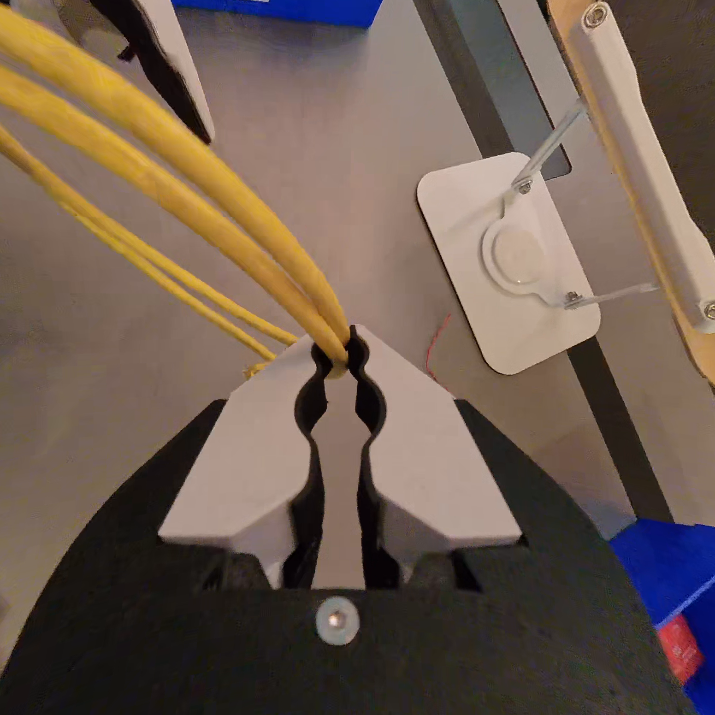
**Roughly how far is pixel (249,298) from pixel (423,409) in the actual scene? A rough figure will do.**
I get 10 inches.

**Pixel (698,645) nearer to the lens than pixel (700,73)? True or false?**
False.

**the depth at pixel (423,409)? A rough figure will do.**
Pixel (423,409) sits about 4 inches away.

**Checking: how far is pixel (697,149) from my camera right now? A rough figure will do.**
Estimated at 9 inches.

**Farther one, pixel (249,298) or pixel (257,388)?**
I'd go with pixel (249,298).

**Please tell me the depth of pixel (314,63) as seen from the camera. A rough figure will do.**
15 inches, roughly.

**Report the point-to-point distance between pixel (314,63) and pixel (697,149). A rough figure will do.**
I'd say 13 inches.

